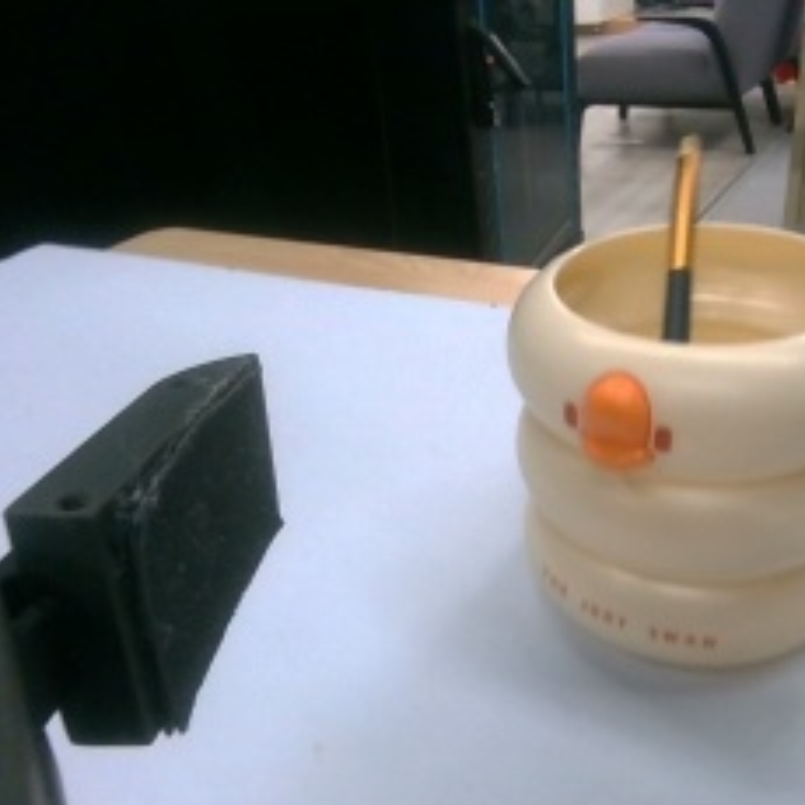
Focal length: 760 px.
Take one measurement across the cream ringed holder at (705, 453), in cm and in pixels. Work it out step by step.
Actual size ~ 12.4 cm
Opposite edges: (710, 225), (710, 663)
Size in the image = 663 - 225 = 438 px
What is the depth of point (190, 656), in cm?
7.9
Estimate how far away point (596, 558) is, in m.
0.203
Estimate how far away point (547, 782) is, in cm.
18.9
